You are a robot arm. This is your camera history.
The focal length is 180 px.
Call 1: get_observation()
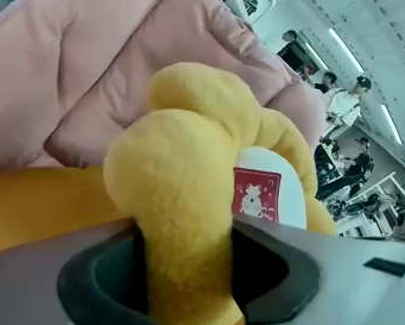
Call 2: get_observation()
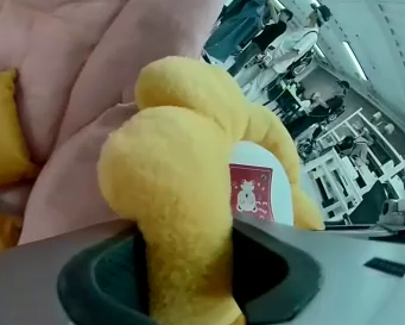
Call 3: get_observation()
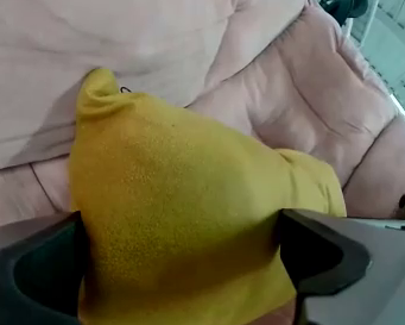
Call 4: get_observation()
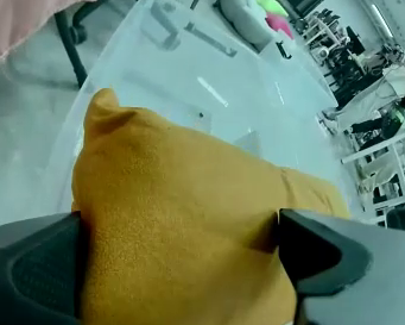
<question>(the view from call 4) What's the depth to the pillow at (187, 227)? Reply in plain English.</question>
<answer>Somewhere near 3.6 in.</answer>
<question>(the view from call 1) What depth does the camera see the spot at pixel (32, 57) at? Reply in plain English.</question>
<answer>Its depth is about 6.3 in.</answer>
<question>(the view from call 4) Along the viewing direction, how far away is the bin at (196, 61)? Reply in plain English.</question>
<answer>About 19.1 in from the camera.</answer>
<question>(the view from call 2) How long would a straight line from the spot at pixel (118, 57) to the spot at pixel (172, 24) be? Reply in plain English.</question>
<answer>My estimate is 3.8 in.</answer>
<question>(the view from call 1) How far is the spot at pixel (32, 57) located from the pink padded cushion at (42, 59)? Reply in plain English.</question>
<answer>Best guess: 0.6 in.</answer>
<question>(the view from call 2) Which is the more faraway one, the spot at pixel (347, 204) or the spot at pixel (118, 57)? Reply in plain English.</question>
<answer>My answer is the spot at pixel (347, 204).</answer>
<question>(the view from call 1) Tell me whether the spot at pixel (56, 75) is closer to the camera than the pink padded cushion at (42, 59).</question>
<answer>Nope.</answer>
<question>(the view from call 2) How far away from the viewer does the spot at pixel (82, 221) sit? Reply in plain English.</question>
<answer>The spot at pixel (82, 221) sits about 6.4 in away.</answer>
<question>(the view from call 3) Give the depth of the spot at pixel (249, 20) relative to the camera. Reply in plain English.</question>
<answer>Depth: 9.5 in.</answer>
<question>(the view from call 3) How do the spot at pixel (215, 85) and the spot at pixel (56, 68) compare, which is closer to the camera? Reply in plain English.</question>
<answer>The closer one is the spot at pixel (56, 68).</answer>
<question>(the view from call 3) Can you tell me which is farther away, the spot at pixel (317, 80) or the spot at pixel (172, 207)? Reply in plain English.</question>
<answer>The spot at pixel (317, 80) is farther.</answer>
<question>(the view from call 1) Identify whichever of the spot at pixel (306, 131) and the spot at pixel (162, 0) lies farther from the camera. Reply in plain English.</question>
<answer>It's the spot at pixel (306, 131).</answer>
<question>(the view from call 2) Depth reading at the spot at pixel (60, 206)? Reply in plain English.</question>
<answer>That's 6.7 in.</answer>
